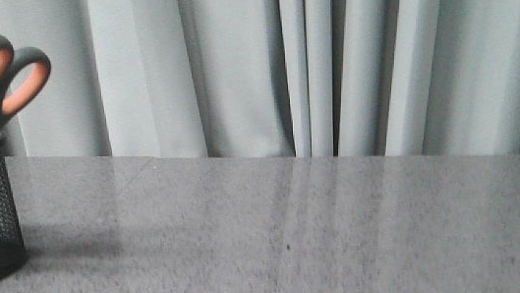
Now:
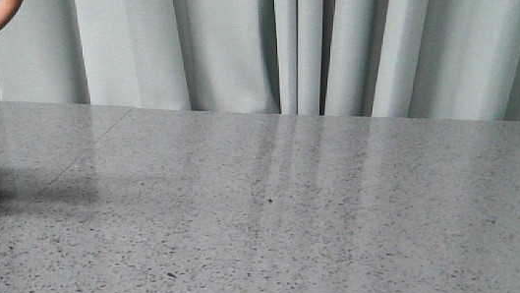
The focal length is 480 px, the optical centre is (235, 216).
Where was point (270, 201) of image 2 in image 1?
[288, 247]
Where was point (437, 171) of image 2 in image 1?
[453, 209]
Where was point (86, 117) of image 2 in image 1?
[108, 169]
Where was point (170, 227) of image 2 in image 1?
[192, 278]
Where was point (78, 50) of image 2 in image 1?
[99, 107]
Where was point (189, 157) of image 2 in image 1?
[207, 205]
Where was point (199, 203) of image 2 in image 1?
[218, 251]
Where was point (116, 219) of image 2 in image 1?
[139, 272]
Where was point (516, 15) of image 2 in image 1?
out of view
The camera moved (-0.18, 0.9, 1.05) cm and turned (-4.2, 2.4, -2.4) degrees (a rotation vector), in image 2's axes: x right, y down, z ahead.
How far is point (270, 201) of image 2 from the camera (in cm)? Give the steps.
Same point in image 1: (288, 247)
Lens distortion: small
Without the rotation = (288, 247) rotated by (4.2, -2.4, 2.4) degrees = (267, 213)
Parallax in y = 213 - 201 = 12 px
Pixels from centre = 213 - 216 = -3 px
Depth = (focal length × move down - pixels from centre × move ahead) / parallax = (480 × 0.9 - (-3) × 1.05) / 12 = (432 - (-3.15)) / 12 = 435.15 / 12 = 36.3 cm
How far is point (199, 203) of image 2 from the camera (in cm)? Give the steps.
Same point in image 1: (218, 251)
Lens distortion: small
Without the rotation = (218, 251) rotated by (4.2, -2.4, 2.4) degrees = (197, 215)
Parallax in y = 215 - 203 = 12 px
Pixels from centre = 215 - 216 = -1 px
Depth = (focal length × move down - pixels from centre × move ahead) / parallax = (480 × 0.9 - (-1) × 1.05) / 12 = (432 - (-1.05)) / 12 = 433.05 / 12 = 36.1 cm
